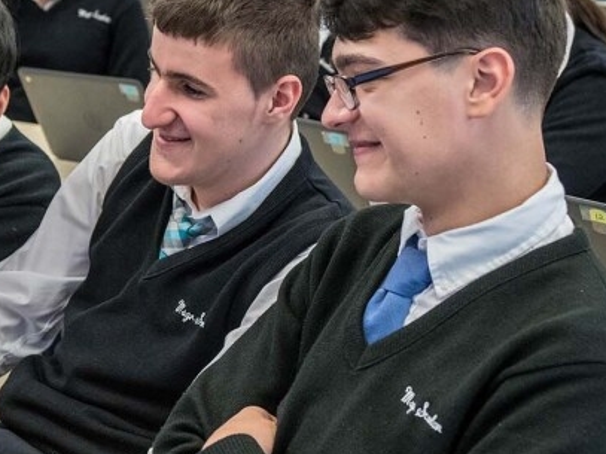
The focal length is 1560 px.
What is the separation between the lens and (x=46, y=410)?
2.07 metres

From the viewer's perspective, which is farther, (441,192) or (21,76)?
(21,76)

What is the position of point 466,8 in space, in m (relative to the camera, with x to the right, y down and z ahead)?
(0.15, -0.20, 1.43)

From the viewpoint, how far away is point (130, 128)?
216 cm

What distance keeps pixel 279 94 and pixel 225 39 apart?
10 cm

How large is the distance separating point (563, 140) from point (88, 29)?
1729 millimetres

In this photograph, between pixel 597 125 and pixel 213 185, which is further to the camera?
pixel 597 125

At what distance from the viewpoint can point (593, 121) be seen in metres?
2.97

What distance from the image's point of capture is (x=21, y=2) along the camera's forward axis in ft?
14.1

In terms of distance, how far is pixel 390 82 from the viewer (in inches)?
57.0

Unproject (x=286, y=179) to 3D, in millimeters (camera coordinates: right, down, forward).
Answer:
(-21, -60, 1961)

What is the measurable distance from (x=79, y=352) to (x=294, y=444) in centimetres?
60

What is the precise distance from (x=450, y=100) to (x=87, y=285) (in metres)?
0.83

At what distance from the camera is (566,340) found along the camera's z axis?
132cm

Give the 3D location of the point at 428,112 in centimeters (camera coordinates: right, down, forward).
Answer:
(12, -11, 144)

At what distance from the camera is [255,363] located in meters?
1.64

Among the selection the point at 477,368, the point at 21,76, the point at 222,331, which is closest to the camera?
the point at 477,368

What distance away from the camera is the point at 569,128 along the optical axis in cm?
297

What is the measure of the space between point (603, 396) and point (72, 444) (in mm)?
908

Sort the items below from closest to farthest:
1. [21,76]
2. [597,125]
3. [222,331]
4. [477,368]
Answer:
1. [477,368]
2. [222,331]
3. [597,125]
4. [21,76]

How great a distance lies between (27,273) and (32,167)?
24 centimetres

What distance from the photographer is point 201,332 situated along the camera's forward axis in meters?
1.93

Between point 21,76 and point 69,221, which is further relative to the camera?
point 21,76
